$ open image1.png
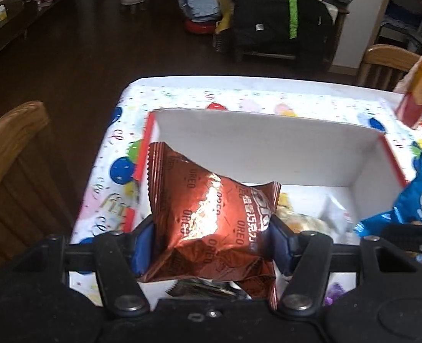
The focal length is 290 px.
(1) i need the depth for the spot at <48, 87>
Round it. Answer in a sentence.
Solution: Relative to the camera, the spot at <48, 87> sits at a depth of 169 cm.
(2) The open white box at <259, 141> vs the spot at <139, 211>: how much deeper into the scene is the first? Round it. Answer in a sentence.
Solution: Along the optical axis, the open white box at <259, 141> is offset behind the spot at <139, 211> by 10 cm.
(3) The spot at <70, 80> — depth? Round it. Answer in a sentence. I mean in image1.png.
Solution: Seen from the camera, the spot at <70, 80> lies at a depth of 174 cm.
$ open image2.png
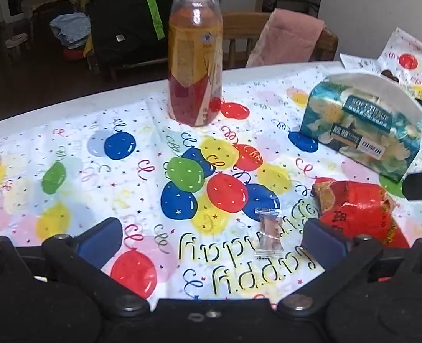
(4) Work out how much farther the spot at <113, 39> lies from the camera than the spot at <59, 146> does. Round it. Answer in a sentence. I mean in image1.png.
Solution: The depth gap between the spot at <59, 146> and the farther spot at <113, 39> is 84 cm.
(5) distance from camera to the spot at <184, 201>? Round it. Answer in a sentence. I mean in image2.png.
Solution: Relative to the camera, the spot at <184, 201> sits at a depth of 29 cm.
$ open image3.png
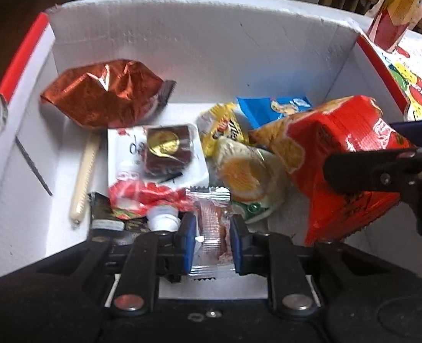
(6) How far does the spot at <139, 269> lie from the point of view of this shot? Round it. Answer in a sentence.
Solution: The range from the camera to the spot at <139, 269> is 8 cm.
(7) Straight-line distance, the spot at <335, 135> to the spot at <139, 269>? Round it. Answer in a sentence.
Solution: Measured in 3D, the distance from the spot at <335, 135> to the spot at <139, 269> is 11 cm.
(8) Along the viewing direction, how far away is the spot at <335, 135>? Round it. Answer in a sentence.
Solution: The picture puts the spot at <335, 135> at a depth of 13 cm.
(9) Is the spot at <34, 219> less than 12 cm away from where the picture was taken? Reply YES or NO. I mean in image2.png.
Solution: NO
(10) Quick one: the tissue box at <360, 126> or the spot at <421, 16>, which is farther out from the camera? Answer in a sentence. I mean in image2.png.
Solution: Between the spot at <421, 16> and the tissue box at <360, 126>, the more distant from the lens is the spot at <421, 16>.
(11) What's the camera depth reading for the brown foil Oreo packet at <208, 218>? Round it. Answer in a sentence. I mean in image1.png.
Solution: In camera coordinates, the brown foil Oreo packet at <208, 218> has a depth of 13 cm.
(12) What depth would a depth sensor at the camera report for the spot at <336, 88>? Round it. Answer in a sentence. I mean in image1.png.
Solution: The camera sees the spot at <336, 88> at a depth of 56 cm.
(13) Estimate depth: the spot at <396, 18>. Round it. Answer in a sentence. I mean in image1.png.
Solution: Measured from the camera, the spot at <396, 18> is 267 cm away.
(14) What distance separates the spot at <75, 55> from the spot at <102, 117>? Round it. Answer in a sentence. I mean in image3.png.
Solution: The segment joining the spot at <75, 55> and the spot at <102, 117> has a length of 7 cm.
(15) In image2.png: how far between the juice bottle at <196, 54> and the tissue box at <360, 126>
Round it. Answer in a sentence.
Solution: In the real scene, the juice bottle at <196, 54> and the tissue box at <360, 126> are separated by 21 cm, point to point.
